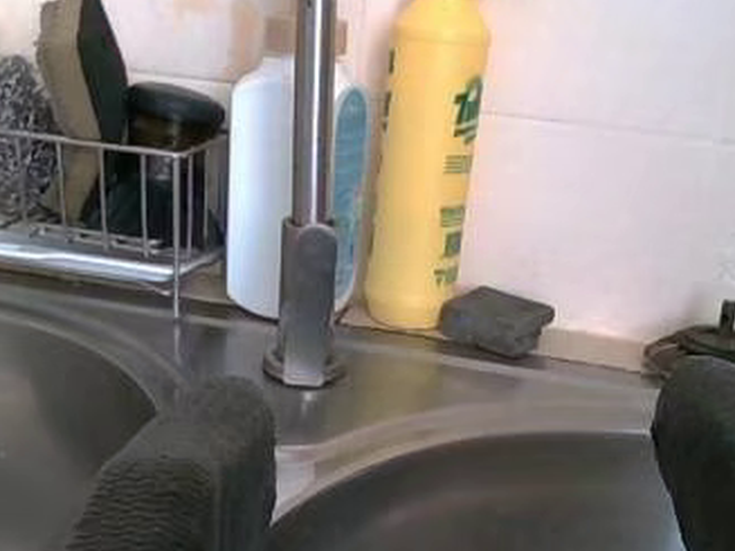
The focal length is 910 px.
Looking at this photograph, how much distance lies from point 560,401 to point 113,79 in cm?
27.3

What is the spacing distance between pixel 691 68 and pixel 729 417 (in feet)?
1.392

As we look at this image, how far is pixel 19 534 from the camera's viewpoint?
18.44 inches

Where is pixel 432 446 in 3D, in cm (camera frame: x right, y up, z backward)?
(2.8, -7.3, -38.9)

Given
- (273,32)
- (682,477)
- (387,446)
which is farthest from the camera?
(273,32)

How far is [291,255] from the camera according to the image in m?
0.407

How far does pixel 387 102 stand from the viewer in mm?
469

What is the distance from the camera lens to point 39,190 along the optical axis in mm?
497

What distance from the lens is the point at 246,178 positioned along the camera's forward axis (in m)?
0.472

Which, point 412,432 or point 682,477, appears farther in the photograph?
point 412,432

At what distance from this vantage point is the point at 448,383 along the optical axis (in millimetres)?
446

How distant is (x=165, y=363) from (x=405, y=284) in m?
0.131

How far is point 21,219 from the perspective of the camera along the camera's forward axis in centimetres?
50.8

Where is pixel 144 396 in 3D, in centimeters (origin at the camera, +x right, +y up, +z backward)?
(-10.0, -5.5, -41.2)

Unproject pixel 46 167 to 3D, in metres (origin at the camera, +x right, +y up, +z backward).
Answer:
(-0.169, 0.056, -0.491)

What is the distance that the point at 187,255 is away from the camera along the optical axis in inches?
19.58

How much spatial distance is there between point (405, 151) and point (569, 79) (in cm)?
9.8

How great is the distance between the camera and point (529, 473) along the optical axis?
399 millimetres

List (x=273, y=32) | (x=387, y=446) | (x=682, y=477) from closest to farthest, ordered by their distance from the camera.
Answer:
(x=682, y=477), (x=387, y=446), (x=273, y=32)

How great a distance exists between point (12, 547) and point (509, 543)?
261 millimetres

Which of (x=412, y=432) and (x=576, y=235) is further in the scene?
(x=576, y=235)

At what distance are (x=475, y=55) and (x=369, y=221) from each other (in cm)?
10.2
